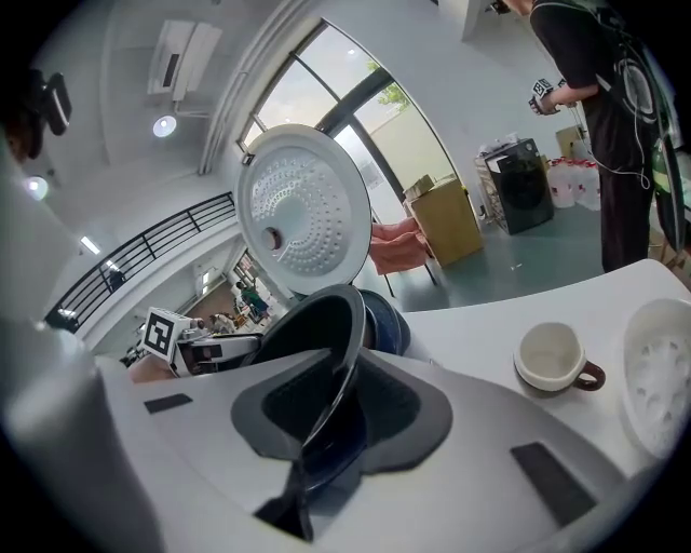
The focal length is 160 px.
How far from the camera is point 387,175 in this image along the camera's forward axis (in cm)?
255.0

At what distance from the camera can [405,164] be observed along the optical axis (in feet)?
7.658

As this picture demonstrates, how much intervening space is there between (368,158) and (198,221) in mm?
4261

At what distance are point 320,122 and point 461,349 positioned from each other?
3.623m

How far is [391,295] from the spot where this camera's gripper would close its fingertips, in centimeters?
185.2

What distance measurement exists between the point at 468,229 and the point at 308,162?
1.804m

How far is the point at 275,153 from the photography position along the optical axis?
194 mm

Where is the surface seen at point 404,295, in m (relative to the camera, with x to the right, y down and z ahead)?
(0.655, 0.279, 1.741)

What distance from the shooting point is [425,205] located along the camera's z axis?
1.423 m

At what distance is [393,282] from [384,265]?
527mm

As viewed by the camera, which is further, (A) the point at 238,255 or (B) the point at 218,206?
(A) the point at 238,255

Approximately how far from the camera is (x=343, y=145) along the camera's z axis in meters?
2.538

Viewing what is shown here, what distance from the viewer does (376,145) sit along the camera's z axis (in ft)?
7.633

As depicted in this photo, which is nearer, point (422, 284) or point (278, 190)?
point (278, 190)

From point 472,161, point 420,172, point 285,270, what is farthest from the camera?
point 420,172

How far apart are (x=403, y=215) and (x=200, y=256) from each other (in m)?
4.524

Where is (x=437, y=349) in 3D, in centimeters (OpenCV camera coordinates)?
(18.6, 15.9, 28.5)

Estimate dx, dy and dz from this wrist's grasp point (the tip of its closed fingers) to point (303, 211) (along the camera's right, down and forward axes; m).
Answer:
(-0.054, -0.140, 0.124)

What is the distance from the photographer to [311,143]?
6.48 inches

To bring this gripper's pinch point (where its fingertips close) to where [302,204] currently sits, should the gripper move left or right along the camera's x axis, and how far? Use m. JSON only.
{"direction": "left", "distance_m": 0.055}

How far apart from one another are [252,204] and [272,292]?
17.235 feet

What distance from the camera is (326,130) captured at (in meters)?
2.438

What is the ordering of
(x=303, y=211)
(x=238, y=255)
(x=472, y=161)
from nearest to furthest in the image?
1. (x=303, y=211)
2. (x=472, y=161)
3. (x=238, y=255)

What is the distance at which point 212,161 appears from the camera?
131.85 inches

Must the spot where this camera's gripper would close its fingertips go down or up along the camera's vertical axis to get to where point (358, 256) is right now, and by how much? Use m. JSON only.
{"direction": "up", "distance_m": 0.071}

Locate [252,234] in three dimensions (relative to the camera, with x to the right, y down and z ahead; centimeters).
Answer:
(-18.8, -7.1, 30.1)

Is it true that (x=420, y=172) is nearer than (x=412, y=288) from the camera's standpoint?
No
